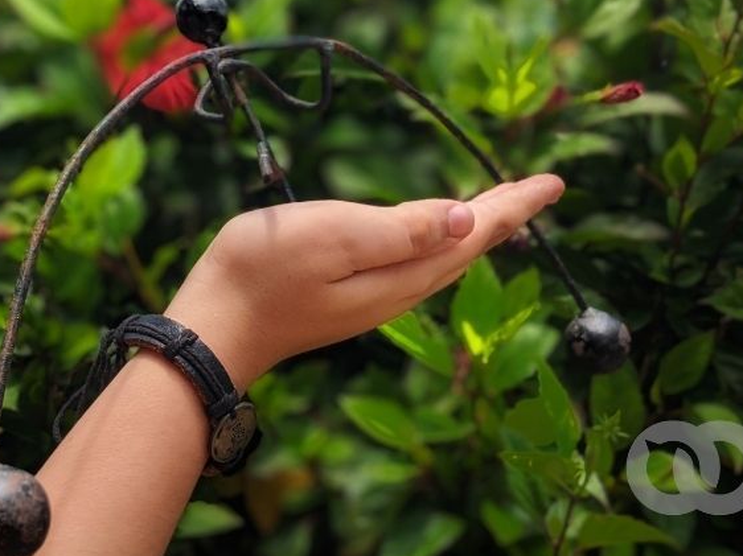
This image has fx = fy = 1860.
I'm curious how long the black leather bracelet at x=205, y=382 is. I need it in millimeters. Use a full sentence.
End to end, the black leather bracelet at x=205, y=382 spans about 63 mm.
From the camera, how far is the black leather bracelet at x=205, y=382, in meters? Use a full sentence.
From the lens, the black leather bracelet at x=205, y=382 is about 0.667 m away.
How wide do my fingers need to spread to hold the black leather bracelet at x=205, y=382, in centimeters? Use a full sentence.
The breadth of the black leather bracelet at x=205, y=382 is about 1.3 cm.
